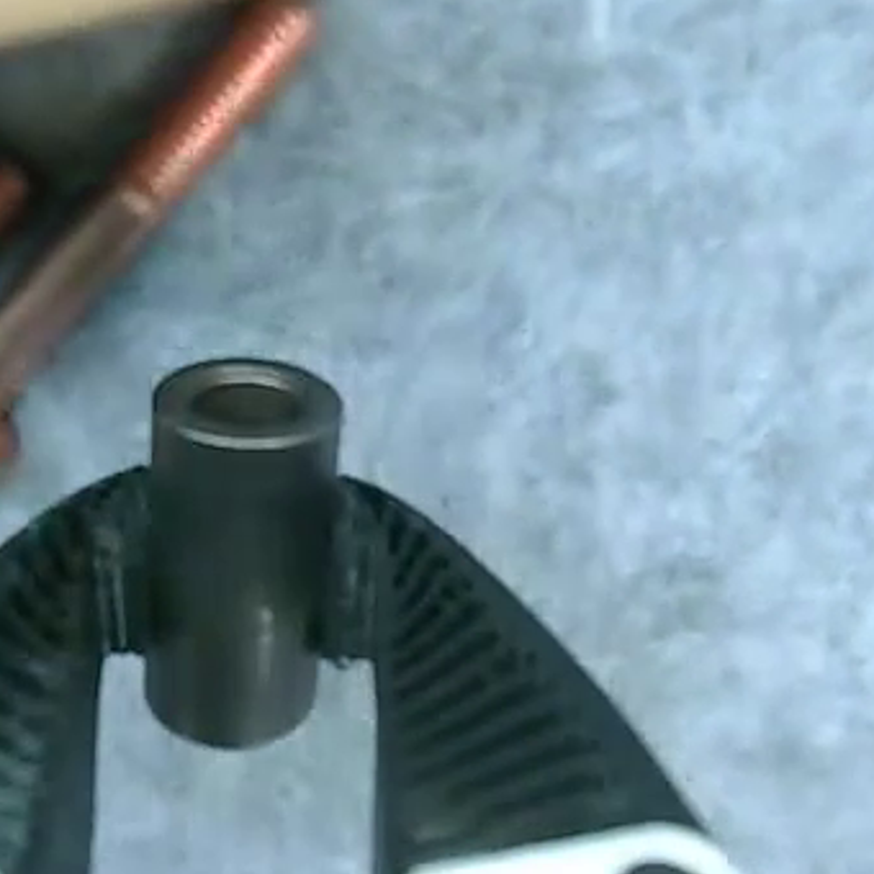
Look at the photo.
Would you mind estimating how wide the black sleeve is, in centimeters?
About 2.0 centimeters.
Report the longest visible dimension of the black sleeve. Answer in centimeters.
4.0 centimeters, roughly.
